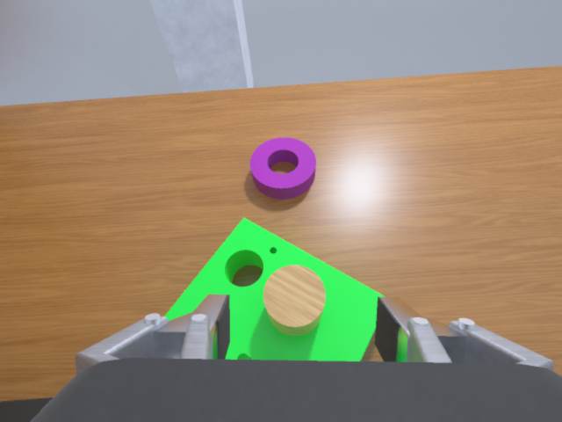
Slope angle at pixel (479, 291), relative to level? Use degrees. 0
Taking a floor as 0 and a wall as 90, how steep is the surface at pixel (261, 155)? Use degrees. 0
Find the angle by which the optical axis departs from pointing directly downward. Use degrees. 32
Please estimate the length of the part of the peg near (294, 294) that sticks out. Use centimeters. 2.9
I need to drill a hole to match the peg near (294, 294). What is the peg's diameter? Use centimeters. 4.0
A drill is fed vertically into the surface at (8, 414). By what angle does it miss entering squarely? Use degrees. 0
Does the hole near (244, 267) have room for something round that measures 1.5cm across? yes
